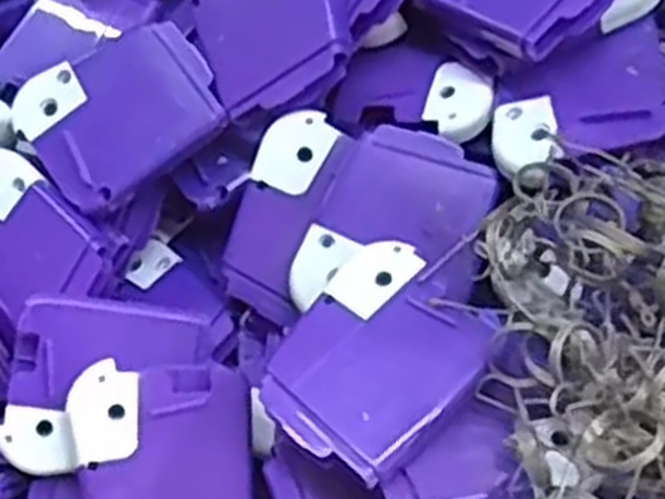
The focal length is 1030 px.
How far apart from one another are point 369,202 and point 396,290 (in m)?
0.03

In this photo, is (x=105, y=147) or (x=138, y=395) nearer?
(x=138, y=395)

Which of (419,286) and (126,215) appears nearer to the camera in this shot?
(419,286)

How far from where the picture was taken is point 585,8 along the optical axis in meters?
0.30

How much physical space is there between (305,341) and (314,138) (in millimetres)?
70

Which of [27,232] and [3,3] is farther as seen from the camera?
[3,3]

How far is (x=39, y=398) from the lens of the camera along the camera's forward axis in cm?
29.8

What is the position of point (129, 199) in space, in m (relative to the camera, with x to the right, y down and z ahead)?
(-0.066, -0.016, 0.332)

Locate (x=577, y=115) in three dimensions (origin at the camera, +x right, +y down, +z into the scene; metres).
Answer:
(0.071, -0.039, 0.305)

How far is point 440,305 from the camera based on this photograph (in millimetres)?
284

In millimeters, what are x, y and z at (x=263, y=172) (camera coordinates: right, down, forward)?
(-21, -24, 321)

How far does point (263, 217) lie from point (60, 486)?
102 mm

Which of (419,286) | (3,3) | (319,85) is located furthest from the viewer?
(3,3)

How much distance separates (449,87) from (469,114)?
0.01 m

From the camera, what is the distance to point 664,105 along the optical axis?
11.75 inches

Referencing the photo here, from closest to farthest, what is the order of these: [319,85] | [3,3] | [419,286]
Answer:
1. [419,286]
2. [319,85]
3. [3,3]

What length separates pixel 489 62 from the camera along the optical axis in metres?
0.32

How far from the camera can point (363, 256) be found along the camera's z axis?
296 millimetres

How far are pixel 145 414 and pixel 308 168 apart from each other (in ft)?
0.30

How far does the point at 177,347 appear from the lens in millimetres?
311

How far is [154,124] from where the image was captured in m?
0.33

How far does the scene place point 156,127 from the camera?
0.33 m

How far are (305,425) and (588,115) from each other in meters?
0.12
